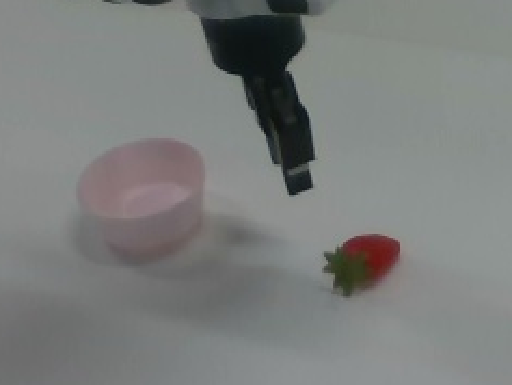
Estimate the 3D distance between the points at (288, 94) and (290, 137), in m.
0.03
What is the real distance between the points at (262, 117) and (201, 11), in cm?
10.8
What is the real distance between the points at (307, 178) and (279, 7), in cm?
17.4
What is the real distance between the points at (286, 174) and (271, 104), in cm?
7.8
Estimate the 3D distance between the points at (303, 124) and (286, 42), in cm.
6.2
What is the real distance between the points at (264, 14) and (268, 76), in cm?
4.9
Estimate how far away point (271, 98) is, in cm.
98.5
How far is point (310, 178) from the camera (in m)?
1.05
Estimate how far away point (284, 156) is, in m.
1.00
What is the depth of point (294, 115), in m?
0.97
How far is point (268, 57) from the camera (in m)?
0.97
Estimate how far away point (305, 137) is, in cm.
98.7
